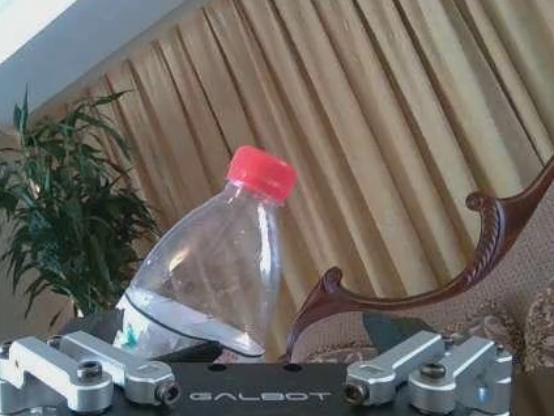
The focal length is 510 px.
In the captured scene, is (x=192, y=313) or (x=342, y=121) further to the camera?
(x=342, y=121)

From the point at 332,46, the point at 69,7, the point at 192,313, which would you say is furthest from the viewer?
the point at 332,46

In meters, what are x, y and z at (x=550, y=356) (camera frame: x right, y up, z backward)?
(0.705, -0.385, -1.415)

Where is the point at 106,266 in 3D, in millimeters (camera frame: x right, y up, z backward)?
(-710, -243, -2069)

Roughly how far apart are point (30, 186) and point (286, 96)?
127.9 cm

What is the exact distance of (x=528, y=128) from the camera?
7.082 feet

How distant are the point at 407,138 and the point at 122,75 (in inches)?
64.03

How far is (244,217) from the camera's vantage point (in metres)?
0.236

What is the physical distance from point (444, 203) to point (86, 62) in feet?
6.129

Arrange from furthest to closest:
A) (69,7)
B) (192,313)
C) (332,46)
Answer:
(332,46)
(69,7)
(192,313)

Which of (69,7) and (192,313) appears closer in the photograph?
(192,313)

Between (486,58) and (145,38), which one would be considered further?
(145,38)

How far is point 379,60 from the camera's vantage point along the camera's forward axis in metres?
2.339

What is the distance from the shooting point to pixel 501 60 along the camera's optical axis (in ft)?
7.135

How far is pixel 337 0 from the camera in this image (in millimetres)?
2393

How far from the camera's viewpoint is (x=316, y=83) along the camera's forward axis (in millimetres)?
2463

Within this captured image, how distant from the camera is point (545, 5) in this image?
213.3 centimetres

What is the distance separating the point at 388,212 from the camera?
7.828ft

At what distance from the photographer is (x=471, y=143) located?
220.7cm

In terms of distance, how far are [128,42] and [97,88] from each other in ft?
1.663

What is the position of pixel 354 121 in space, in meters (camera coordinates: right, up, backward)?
(0.352, 0.402, -2.408)

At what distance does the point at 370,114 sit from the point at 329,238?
60.9cm

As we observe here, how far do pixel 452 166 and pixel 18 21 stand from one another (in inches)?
76.91
